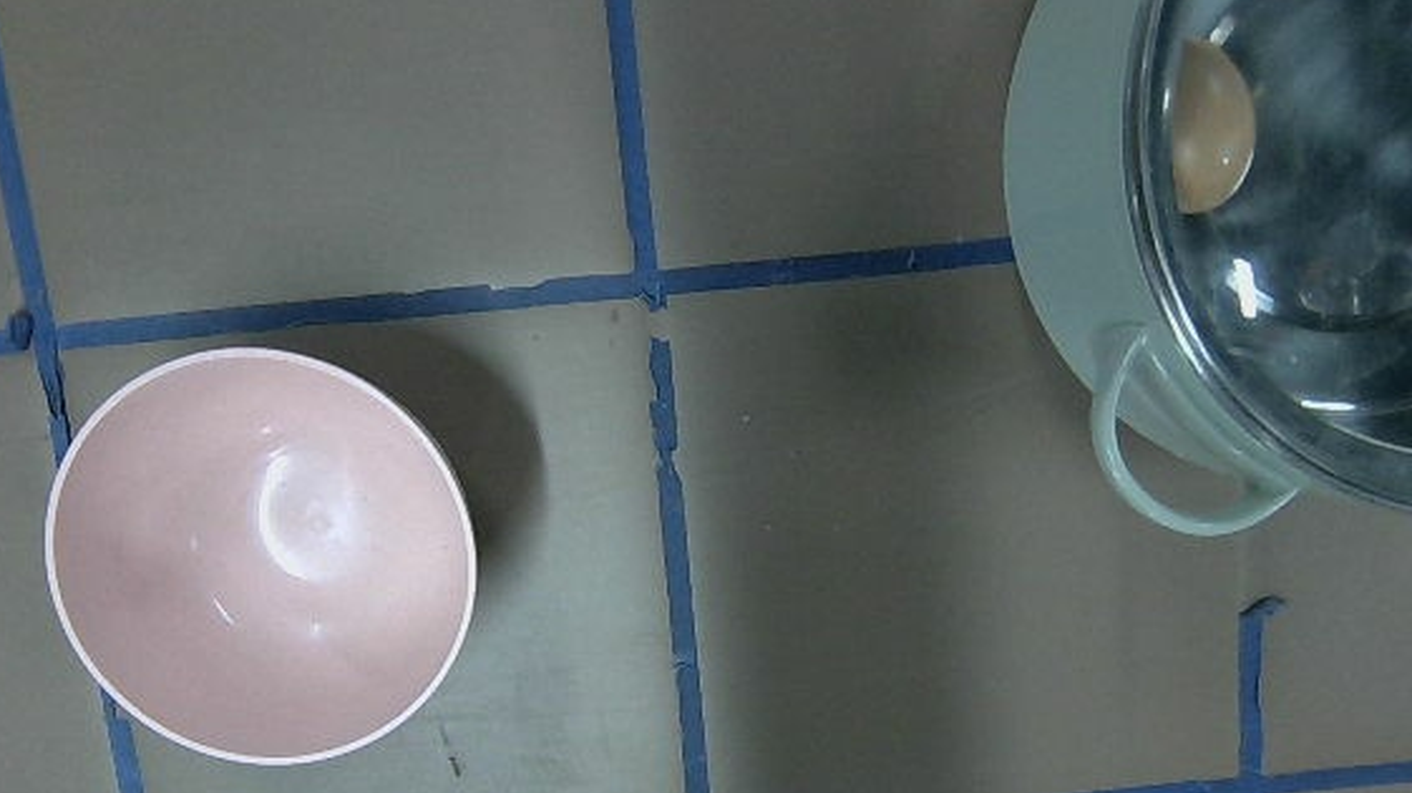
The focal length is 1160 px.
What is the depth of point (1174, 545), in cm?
48.2
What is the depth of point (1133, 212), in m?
0.327
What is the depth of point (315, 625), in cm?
46.7
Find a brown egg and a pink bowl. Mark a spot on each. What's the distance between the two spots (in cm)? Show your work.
Brown egg: at (1211, 114), depth ~ 38.8 cm
Pink bowl: at (263, 555), depth ~ 46.6 cm
Gap across the image ~ 37.7 cm
Depth gap = 46.6 - 38.8 = 7.8 cm
Total distance = sqrt(gap across the image**2 + depth gap**2) = sqrt(37.7**2 + 7.8**2) = 38.5 cm
